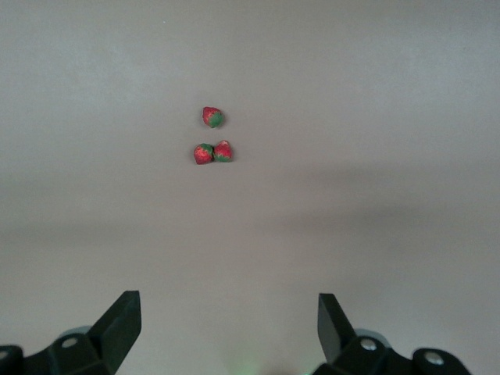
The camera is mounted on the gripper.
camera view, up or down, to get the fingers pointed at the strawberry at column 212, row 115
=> I'd say up.
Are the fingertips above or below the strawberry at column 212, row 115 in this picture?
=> In the picture, the fingertips are below the strawberry at column 212, row 115.
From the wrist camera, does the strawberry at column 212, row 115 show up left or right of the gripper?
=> Left, that's it.
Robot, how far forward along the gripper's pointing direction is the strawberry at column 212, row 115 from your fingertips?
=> 350 mm ahead.
